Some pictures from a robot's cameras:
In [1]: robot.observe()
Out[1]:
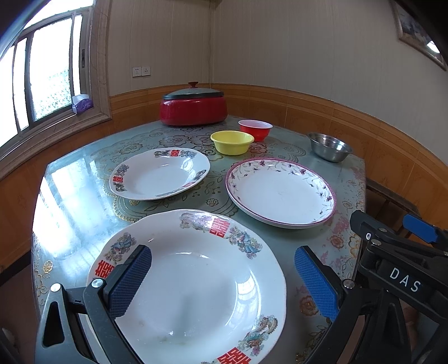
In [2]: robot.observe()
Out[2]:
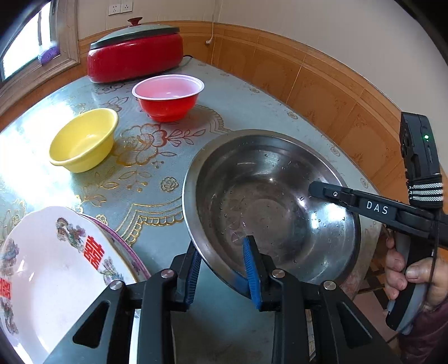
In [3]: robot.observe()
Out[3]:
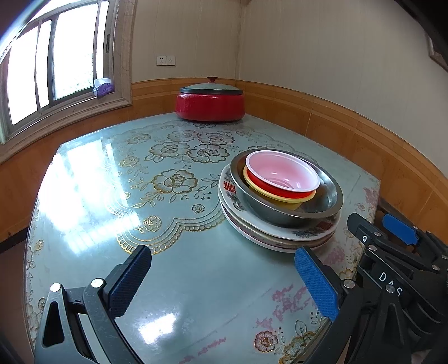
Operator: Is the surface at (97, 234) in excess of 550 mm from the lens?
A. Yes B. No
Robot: B
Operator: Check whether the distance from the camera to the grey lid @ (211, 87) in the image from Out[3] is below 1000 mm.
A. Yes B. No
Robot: A
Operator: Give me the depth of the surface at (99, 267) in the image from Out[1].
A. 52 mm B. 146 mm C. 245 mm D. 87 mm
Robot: B
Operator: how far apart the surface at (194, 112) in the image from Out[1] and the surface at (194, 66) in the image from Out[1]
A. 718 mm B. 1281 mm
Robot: B
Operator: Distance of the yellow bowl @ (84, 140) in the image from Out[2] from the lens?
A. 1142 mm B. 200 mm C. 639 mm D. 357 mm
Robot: B
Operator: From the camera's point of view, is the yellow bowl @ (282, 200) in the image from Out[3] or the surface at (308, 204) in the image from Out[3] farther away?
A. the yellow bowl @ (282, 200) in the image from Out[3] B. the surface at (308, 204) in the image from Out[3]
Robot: B
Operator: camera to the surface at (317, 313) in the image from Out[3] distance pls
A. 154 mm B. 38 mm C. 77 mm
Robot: A
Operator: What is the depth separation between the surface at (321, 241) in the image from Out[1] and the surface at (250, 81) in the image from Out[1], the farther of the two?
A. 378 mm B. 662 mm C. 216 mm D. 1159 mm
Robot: D
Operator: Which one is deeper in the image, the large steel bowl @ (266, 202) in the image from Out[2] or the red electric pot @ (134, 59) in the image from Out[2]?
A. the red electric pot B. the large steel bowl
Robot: A
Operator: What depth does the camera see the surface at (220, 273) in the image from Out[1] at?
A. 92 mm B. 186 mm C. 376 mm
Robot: B
